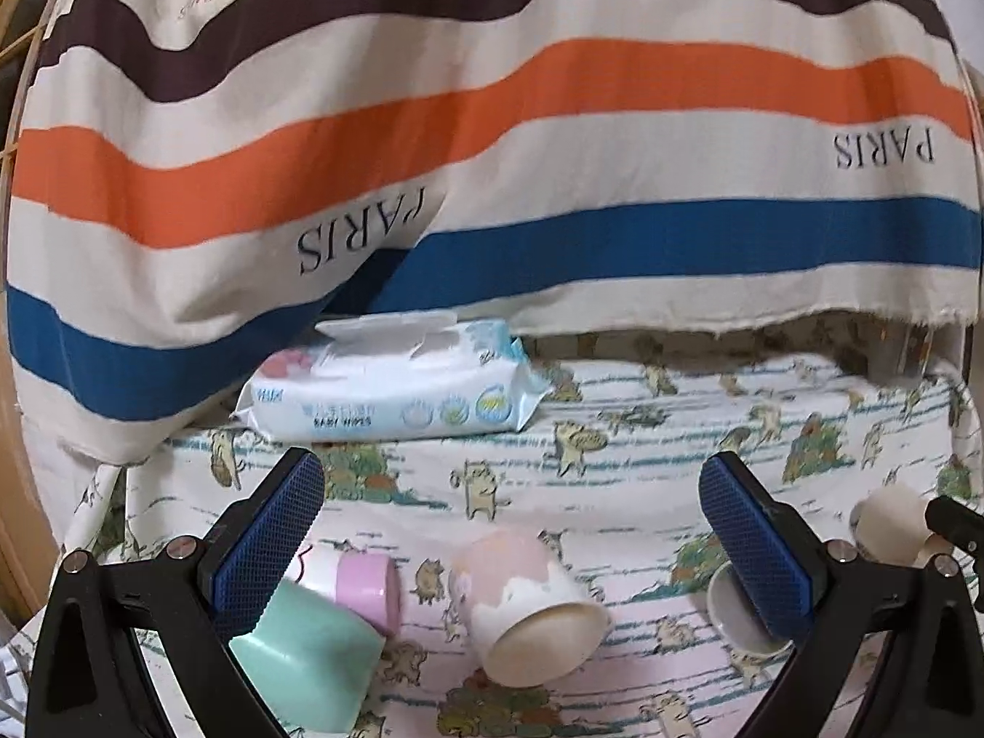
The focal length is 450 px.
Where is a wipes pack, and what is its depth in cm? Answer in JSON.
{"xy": [395, 390], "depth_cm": 28.0}
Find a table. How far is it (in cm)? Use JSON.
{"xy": [657, 411], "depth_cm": 34.2}
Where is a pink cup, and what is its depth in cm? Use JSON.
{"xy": [526, 608], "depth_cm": 21.5}
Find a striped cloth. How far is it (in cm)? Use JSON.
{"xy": [511, 128], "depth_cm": 32.3}
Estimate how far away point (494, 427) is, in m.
0.30
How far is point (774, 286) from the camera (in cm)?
33.9
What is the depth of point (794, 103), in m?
0.31
